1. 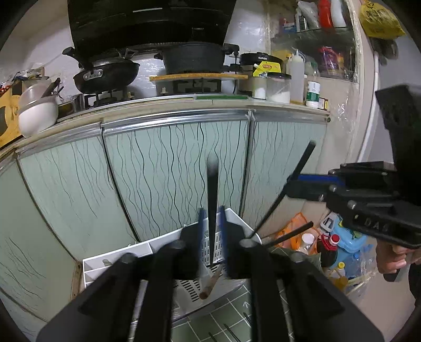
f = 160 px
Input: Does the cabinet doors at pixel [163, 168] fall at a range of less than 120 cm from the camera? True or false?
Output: true
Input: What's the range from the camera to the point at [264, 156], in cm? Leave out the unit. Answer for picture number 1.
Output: 54.8
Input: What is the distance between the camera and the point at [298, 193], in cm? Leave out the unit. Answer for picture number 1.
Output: 13.4
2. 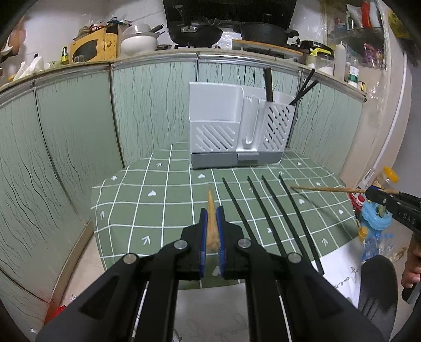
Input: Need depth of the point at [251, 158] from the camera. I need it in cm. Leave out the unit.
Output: 36.2
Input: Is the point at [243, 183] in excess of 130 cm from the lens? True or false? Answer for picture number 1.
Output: false
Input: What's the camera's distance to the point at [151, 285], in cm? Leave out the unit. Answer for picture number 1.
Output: 5.0
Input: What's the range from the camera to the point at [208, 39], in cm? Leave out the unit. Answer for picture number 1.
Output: 69.2
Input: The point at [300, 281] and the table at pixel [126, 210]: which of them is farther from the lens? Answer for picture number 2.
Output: table at pixel [126, 210]
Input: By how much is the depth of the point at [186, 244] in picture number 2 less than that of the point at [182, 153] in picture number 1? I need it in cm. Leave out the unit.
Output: 39.9
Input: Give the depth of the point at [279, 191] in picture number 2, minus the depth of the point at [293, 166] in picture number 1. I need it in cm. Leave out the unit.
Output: -30.9
